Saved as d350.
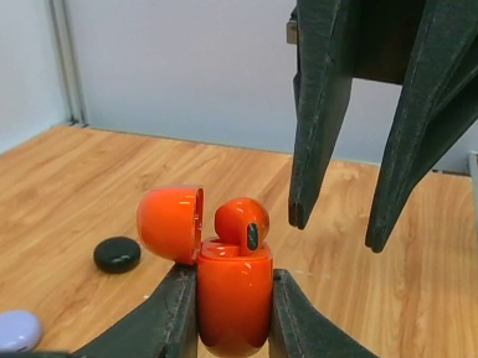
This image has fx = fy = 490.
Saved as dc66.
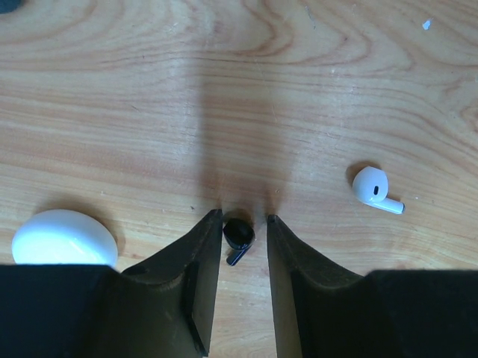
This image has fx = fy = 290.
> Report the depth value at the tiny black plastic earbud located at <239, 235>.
14.9 cm
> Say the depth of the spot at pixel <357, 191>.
13.2 cm
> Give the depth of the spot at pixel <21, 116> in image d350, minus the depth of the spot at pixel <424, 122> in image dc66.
74.0 cm
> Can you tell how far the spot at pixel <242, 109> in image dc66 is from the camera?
12.1 cm
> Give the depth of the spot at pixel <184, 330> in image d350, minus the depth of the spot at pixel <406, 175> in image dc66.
-4.2 cm
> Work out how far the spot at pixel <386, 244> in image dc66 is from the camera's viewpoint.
15.9 cm
